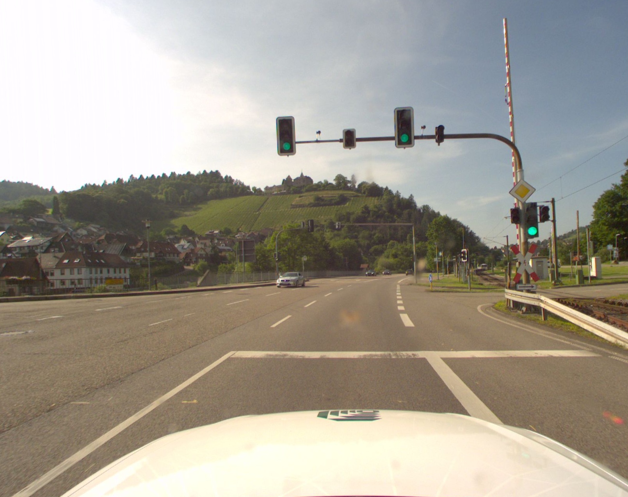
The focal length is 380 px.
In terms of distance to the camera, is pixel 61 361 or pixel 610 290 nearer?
pixel 61 361

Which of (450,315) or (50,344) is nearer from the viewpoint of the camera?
(50,344)

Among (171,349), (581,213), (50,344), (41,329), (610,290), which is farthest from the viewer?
(581,213)

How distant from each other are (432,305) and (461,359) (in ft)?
33.8

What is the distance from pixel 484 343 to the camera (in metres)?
7.46

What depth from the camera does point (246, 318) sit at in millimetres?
12087

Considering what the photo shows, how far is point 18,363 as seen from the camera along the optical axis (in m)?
6.50

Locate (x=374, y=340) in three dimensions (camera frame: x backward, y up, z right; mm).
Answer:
(-7877, -1946, 1307)

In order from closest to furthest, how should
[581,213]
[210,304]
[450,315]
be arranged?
1. [450,315]
2. [210,304]
3. [581,213]

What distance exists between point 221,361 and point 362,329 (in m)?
4.24

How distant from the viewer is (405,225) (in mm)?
37578

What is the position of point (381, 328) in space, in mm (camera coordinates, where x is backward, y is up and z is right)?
(-9804, -2080, 1821)

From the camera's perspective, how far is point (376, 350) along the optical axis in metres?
7.10

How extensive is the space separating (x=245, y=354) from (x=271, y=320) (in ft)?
15.2

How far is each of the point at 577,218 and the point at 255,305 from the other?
87.8 feet

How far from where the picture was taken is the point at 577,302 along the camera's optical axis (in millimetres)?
17325

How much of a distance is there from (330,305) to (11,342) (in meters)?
10.6

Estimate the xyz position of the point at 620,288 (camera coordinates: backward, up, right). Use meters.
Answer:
(-24.25, -2.72, 21.01)

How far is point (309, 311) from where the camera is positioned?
1401 cm

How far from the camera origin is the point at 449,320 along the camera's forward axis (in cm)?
1099

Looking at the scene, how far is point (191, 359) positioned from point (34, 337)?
4.91 meters

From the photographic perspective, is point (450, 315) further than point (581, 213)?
No

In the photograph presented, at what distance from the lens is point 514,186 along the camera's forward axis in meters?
12.3
